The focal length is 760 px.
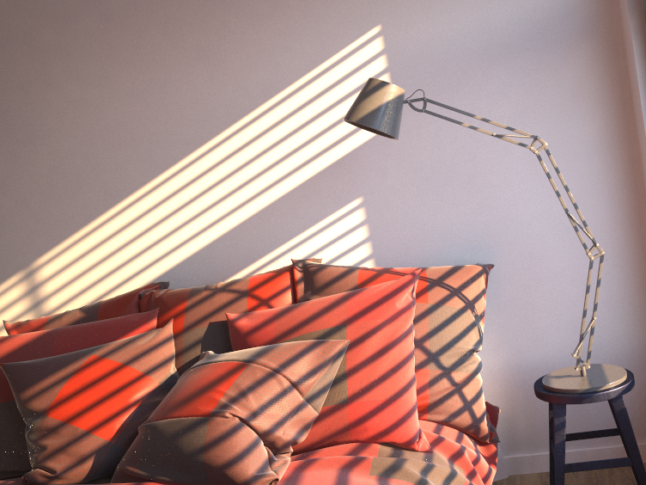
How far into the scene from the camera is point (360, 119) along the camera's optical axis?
7.96 ft

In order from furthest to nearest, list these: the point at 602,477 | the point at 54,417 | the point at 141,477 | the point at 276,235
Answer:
the point at 276,235, the point at 602,477, the point at 54,417, the point at 141,477

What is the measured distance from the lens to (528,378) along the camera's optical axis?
300 centimetres

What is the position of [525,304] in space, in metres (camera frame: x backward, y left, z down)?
(-2.97, -0.80, 0.25)

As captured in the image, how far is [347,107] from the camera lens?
10.0 ft

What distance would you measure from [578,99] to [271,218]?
4.28ft

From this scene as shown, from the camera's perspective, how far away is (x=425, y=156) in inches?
118

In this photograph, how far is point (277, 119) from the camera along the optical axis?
3133 millimetres

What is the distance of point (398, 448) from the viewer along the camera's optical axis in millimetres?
2304

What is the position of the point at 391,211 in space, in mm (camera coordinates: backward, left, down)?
(-3059, -276, -122)

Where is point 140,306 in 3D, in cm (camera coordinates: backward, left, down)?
(-313, 74, 26)

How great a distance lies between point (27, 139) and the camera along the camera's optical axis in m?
3.43

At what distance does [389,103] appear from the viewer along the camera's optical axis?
2.43 m

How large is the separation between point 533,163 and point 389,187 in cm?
57

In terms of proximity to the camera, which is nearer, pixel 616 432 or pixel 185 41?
pixel 616 432

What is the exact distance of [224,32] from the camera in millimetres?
3145

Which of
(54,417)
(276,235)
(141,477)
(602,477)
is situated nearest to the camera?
(141,477)

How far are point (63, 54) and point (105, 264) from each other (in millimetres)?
913

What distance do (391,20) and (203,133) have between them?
902 mm

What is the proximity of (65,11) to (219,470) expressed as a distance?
7.11 ft

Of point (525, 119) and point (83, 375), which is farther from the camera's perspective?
point (525, 119)

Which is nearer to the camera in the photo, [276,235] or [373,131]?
[373,131]

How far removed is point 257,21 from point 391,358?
1.52 meters
